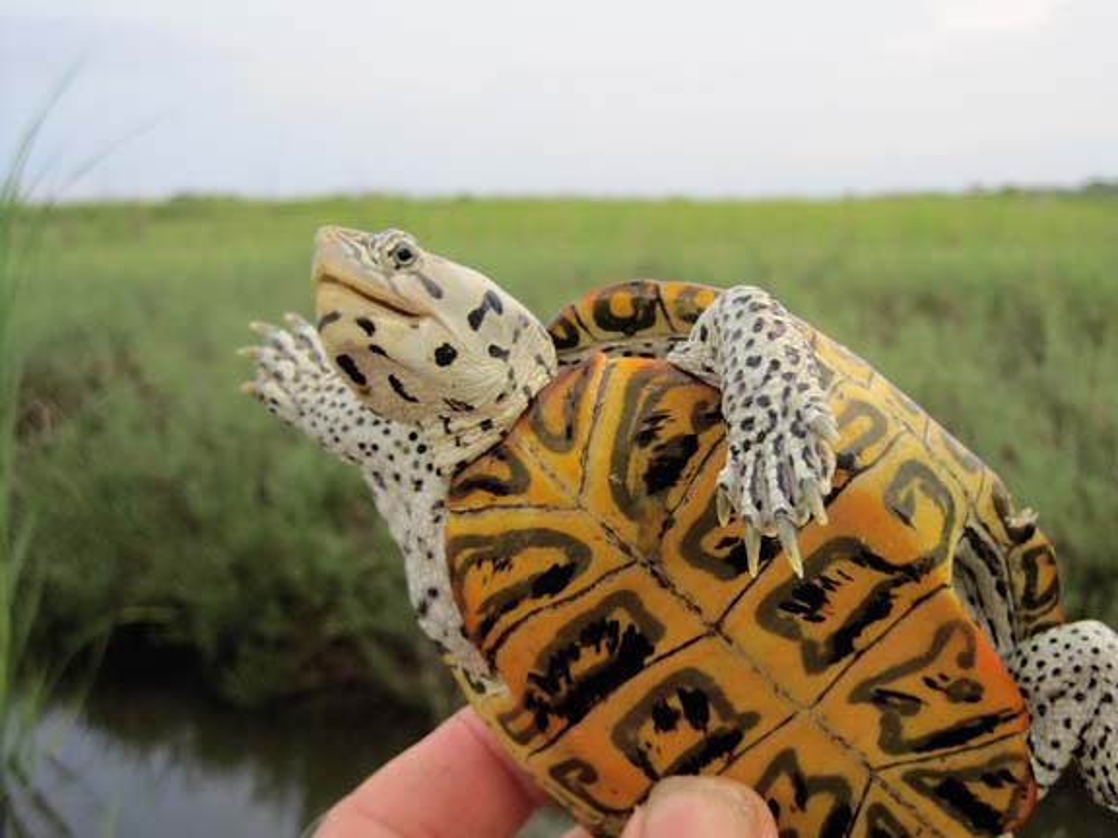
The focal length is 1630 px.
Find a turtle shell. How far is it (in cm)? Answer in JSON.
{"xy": [744, 646], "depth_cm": 25.5}
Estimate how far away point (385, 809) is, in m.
0.340
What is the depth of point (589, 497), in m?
0.255
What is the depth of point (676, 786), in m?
0.268
